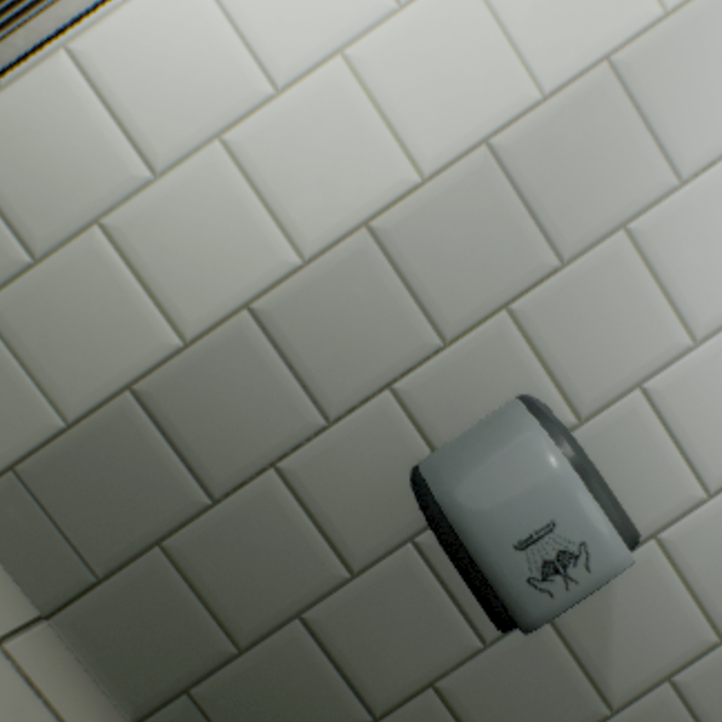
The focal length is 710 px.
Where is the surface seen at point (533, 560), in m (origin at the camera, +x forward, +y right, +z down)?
(1.03, 0.26, 0.30)

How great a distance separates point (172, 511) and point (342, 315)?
1.52 ft

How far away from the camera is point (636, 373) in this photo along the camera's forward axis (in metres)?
1.24

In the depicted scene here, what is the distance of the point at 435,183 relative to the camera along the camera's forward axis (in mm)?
1298

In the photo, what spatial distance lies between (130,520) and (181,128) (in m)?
0.68

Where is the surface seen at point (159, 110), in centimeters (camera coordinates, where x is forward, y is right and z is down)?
(136, -32, -40)

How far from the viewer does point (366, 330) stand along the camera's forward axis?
4.26 feet

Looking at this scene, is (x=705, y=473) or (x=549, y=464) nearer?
(x=549, y=464)

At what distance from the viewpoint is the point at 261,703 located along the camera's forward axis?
50.5 inches

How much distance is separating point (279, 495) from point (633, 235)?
0.78 m

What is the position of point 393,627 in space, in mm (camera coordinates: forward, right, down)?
(1263, 59, 494)

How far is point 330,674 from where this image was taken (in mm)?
1272

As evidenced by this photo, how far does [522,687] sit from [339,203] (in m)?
0.93

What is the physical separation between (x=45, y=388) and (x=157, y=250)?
0.31m

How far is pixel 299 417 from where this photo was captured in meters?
1.30

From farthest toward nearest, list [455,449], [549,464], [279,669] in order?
[279,669] > [455,449] > [549,464]

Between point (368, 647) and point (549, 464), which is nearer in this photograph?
point (549, 464)

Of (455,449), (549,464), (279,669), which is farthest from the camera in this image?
(279,669)

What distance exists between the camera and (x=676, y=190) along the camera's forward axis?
1.25 m

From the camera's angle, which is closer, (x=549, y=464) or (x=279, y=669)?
(x=549, y=464)

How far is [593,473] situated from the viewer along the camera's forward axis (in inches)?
41.6

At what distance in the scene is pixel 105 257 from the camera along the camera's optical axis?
1.35 m

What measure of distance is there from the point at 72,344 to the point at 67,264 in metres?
0.13
